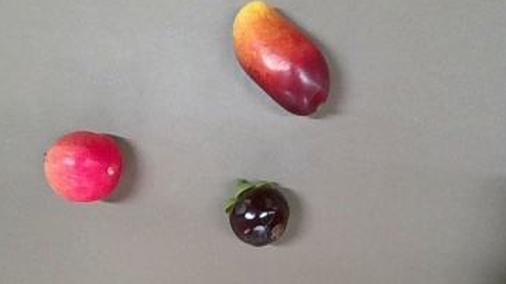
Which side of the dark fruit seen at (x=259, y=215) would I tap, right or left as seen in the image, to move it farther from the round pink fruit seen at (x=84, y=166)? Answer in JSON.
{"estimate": "left"}
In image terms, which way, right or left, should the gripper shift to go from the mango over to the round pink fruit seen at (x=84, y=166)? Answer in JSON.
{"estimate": "left"}
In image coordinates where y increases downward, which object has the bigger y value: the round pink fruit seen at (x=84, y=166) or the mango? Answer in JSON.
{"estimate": "the round pink fruit"}
